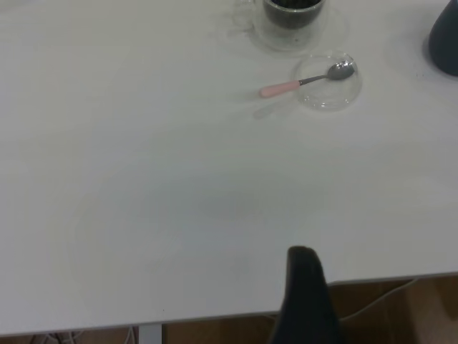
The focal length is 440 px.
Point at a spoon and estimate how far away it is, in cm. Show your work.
Location: (340, 71)
Edge pixels: (262, 97), (353, 67)
Apparent size = sqrt((353 - 262)^2 + (97 - 67)^2) = 96 px
Physical size ≈ 12.7 cm
Depth = focal length * physical size / apparent size = 440 * 12.7 / 96 = 58.2 cm
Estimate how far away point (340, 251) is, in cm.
47.6
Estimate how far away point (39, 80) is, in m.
0.574
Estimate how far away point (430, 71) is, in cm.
57.7
